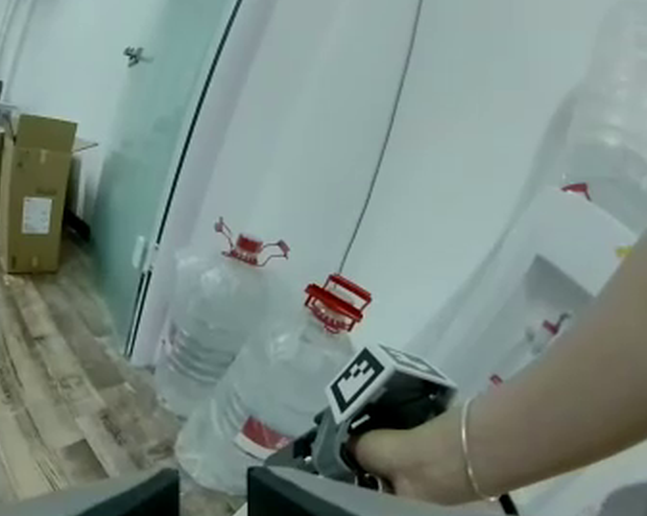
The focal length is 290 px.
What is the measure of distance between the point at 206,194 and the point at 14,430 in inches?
30.05

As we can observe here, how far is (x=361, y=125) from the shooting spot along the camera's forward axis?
776 mm

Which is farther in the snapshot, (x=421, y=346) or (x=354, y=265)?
(x=354, y=265)

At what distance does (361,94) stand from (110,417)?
1.07 meters

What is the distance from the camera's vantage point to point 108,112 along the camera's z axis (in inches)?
48.17

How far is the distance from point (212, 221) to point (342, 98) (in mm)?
482

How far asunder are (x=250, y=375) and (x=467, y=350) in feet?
1.60

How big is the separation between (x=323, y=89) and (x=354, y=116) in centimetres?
12.7

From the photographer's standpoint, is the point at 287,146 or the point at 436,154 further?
the point at 287,146

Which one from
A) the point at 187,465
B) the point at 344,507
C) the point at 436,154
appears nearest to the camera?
the point at 344,507

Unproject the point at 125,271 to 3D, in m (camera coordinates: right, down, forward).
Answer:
(-0.638, 0.018, 0.808)

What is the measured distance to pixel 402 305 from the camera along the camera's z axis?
2.372 feet

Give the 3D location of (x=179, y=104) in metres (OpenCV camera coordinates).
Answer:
(-0.343, -0.429, 0.692)

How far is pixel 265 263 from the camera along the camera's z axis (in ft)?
2.44

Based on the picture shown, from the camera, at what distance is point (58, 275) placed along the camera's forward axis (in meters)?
0.93

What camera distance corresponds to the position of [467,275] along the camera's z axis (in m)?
0.68

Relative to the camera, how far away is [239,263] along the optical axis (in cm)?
67.4

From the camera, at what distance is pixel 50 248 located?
2.916 ft

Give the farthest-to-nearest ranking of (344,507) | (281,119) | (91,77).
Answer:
(91,77) → (281,119) → (344,507)

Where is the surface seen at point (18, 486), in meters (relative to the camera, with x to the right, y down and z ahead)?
(-0.555, 0.425, 0.226)

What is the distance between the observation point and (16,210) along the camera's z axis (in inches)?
28.36

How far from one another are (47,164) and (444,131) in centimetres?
128.5

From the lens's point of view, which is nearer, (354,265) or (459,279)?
(459,279)
